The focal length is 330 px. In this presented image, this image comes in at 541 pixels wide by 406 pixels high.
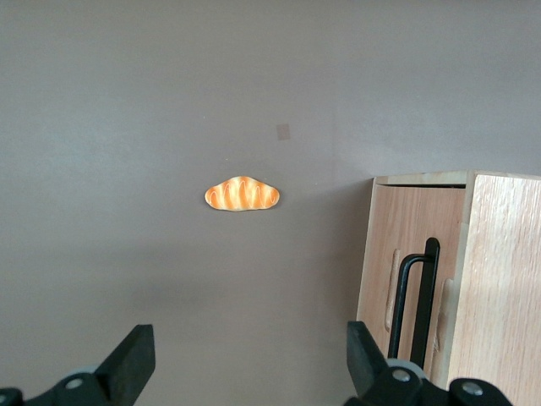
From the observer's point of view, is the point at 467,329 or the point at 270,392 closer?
the point at 467,329

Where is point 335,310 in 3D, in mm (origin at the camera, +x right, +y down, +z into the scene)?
(121, 201, 641)

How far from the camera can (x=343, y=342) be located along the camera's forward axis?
2.114 feet

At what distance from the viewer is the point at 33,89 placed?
2.029ft

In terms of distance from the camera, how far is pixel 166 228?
0.63 m

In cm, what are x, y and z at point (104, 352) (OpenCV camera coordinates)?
(-33.8, 28.9, 65.3)

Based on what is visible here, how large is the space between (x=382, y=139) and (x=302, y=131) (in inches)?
6.01

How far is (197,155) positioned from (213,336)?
0.36m

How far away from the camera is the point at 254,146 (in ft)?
2.04

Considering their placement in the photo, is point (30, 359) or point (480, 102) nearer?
point (480, 102)

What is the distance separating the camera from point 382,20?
60.4 centimetres

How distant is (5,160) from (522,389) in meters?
0.86

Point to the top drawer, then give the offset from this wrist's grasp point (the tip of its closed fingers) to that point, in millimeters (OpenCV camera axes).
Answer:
(416, 255), offset (173, 0, 203)

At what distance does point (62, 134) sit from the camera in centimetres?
62.4

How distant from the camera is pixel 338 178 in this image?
0.62 meters

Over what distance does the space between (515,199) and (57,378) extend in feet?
2.71

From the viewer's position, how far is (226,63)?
2.008ft
